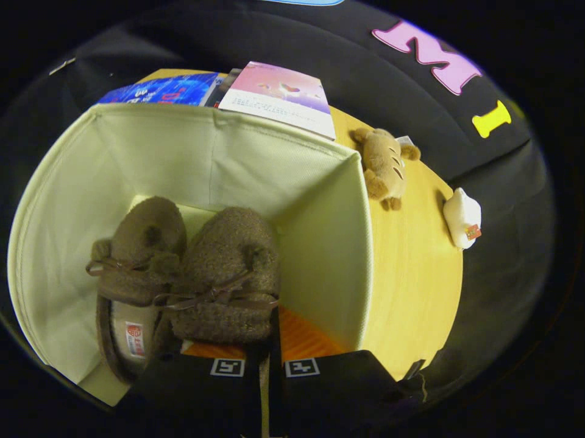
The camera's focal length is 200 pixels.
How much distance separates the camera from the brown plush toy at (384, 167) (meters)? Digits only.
0.336
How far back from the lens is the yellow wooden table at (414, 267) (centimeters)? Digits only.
37.2
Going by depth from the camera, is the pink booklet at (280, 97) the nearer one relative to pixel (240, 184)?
No.
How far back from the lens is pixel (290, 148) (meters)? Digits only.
0.124
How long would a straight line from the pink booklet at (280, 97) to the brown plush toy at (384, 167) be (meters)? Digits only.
0.227
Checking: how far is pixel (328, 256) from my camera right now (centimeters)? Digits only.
14.3
